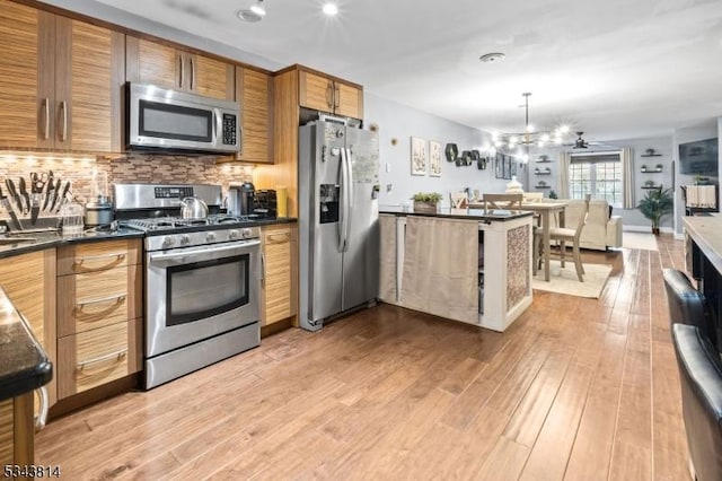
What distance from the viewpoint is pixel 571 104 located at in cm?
589

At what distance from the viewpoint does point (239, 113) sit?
304 centimetres

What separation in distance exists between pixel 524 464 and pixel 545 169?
11.4m

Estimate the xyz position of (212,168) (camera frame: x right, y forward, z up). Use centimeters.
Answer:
(-124, 328, 60)

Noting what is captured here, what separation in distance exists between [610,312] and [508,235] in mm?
1415

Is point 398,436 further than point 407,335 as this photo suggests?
No

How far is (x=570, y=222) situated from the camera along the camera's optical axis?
6.84 m

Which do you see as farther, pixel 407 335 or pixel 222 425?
pixel 407 335

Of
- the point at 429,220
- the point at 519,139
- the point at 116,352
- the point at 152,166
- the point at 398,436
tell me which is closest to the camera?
the point at 398,436

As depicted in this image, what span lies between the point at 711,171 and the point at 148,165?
10108mm

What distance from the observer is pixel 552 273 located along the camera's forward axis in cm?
517

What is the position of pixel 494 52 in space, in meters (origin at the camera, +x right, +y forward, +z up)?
(1.26, 3.69, 1.76)

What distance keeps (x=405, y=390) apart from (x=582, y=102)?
5417mm

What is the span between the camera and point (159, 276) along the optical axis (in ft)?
7.63

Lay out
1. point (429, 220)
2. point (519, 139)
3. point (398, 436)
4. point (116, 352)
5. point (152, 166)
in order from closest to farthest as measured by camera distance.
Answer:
point (398, 436)
point (116, 352)
point (152, 166)
point (429, 220)
point (519, 139)

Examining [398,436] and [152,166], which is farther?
[152,166]

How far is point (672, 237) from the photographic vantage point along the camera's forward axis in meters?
9.01

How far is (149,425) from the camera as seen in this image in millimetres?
1942

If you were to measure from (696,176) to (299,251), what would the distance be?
9146 millimetres

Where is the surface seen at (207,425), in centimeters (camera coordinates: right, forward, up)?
(-76, 194, -91)

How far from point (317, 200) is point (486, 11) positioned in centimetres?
188

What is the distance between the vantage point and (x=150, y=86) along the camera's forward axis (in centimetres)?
255

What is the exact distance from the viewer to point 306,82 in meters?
3.22
